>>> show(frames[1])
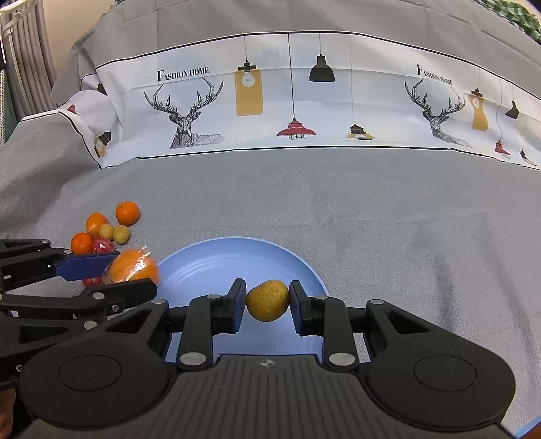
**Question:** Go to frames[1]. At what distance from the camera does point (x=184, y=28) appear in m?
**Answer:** 0.436 metres

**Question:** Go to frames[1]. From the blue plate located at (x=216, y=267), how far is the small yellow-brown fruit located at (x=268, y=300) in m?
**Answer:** 0.159 metres

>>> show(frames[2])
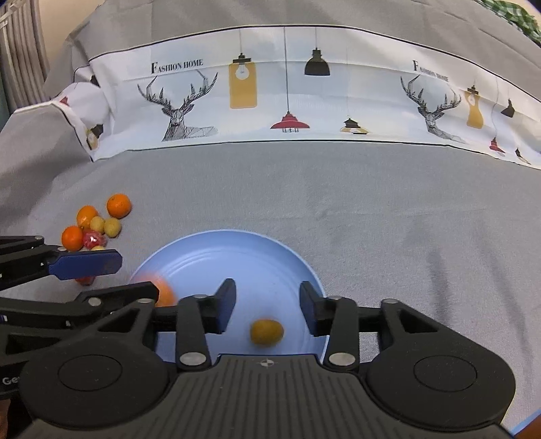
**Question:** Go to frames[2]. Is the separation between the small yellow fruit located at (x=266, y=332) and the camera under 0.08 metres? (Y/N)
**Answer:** N

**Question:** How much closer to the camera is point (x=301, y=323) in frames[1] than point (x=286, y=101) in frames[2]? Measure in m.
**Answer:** 0.417 metres

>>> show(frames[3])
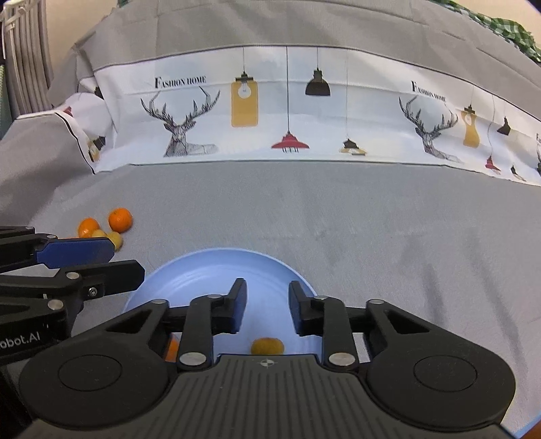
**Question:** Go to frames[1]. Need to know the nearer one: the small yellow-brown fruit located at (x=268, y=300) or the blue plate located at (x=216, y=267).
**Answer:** The small yellow-brown fruit

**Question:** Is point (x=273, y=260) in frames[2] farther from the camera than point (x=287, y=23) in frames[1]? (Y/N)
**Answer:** N

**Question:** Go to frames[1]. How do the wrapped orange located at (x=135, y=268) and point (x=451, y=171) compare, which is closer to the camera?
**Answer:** The wrapped orange located at (x=135, y=268)

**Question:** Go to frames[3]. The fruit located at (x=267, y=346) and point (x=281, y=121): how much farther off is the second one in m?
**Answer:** 0.342 metres

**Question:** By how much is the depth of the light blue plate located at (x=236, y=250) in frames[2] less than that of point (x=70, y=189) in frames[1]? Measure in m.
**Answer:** 0.122 metres

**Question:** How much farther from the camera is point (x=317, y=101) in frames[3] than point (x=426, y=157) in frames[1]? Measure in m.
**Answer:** 0.088 metres

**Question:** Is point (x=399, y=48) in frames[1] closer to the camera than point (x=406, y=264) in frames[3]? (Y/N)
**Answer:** N

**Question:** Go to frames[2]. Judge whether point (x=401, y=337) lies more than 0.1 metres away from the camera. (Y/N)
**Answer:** N

